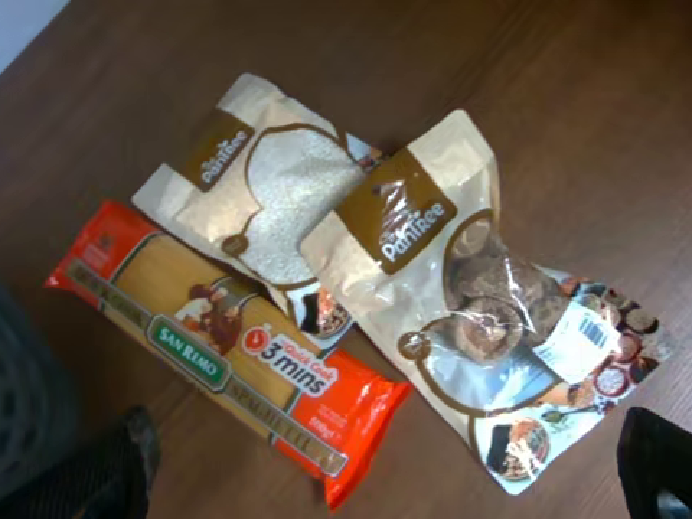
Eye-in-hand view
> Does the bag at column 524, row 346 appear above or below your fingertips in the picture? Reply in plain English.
In the picture, the bag at column 524, row 346 is above the fingertips.
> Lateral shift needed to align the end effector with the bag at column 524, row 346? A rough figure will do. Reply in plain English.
Approximately 9 cm to the right.
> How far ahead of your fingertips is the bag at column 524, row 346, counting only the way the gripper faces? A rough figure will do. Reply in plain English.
19 cm from the fingertips.
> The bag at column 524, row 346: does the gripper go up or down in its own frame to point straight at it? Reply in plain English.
Shift down.
